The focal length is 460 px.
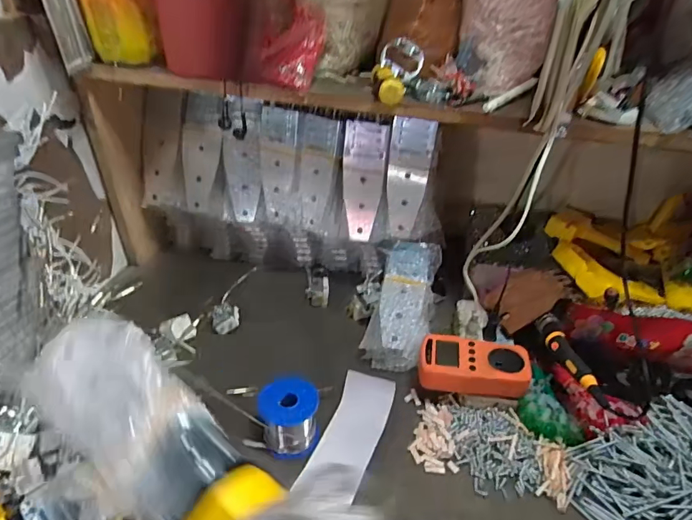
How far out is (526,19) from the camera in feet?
1.769

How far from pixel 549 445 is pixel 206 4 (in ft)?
1.959

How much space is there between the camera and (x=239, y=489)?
0.769 feet

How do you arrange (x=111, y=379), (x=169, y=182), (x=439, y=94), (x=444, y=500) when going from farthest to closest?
(x=169, y=182) → (x=439, y=94) → (x=444, y=500) → (x=111, y=379)

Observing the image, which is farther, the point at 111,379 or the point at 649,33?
the point at 649,33

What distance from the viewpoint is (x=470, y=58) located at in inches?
22.49

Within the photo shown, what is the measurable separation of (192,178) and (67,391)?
466 mm

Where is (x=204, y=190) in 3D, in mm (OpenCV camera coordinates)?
(-210, -100, 715)

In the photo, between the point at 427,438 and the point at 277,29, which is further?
the point at 277,29

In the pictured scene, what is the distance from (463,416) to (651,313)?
310 millimetres

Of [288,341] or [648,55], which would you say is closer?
[648,55]

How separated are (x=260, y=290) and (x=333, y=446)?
1.171 feet

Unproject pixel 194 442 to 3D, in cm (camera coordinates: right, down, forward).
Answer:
(-8.7, 10.6, 26.0)

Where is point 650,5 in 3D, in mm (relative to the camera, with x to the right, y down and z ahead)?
(388, -319, 597)

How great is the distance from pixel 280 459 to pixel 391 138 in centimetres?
42.2

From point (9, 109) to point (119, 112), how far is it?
149mm

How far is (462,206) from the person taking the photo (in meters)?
0.835

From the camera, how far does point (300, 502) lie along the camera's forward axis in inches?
8.17

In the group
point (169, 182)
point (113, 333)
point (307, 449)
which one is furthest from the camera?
point (169, 182)

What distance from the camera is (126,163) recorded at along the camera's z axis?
2.331 feet

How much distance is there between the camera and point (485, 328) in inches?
24.09

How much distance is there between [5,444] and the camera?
1.471ft

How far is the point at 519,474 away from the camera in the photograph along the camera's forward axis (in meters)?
0.460
